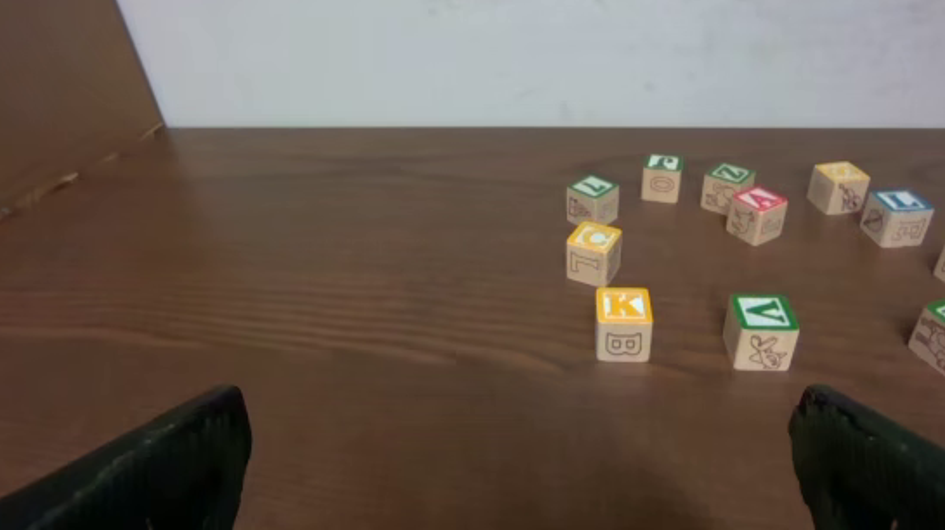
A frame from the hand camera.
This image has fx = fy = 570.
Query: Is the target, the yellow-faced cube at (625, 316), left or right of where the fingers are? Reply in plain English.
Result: Horizontally, the yellow-faced cube at (625, 316) is offset from the gripper to the right.
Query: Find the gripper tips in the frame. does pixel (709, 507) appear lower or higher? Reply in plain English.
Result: Pixel (709, 507) is lower in the frame.
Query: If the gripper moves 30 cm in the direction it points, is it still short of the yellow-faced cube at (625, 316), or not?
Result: no
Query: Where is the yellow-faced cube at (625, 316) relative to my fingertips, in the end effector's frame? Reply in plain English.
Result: The TCP reaches the yellow-faced cube at (625, 316) after a tool-frame translation of 6.1 cm to the right, 11.3 cm down and 18.5 cm forward.
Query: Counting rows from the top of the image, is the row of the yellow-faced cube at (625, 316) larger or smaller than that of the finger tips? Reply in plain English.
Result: The row number is smaller for the yellow-faced cube at (625, 316).
